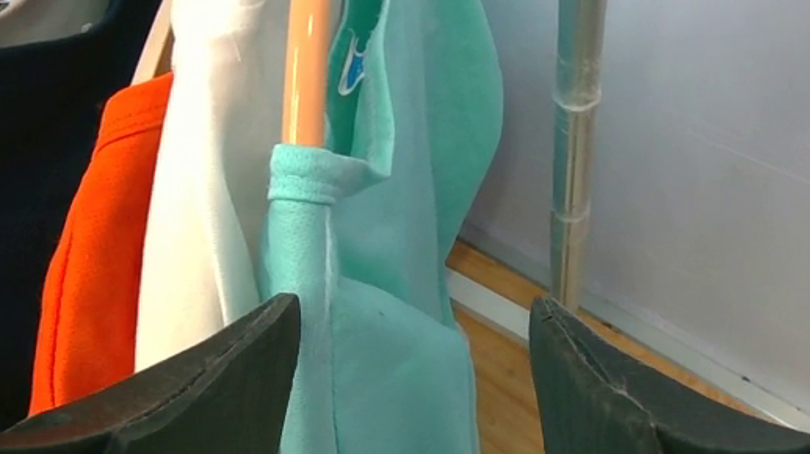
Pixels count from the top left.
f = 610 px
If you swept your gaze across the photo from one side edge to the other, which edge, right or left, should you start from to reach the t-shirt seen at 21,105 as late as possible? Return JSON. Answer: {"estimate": "right"}
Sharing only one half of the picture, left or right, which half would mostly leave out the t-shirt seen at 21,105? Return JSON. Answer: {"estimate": "right"}
